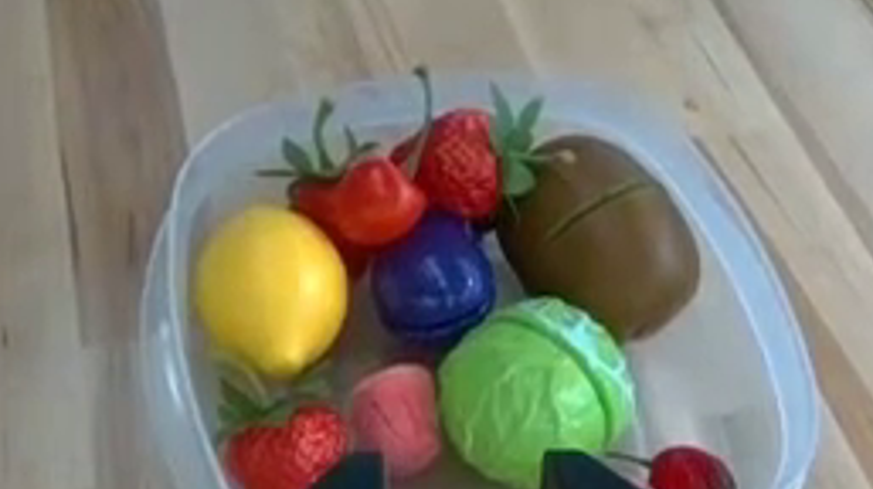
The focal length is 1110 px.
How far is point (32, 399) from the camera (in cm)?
32.4
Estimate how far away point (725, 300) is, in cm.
36.4
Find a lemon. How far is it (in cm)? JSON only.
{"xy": [270, 280], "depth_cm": 30.4}
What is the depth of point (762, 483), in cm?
32.3
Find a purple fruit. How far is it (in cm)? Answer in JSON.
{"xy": [433, 280], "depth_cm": 31.2}
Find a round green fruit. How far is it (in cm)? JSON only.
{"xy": [535, 385], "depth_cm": 28.9}
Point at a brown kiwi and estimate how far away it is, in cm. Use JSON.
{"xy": [602, 236], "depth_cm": 31.1}
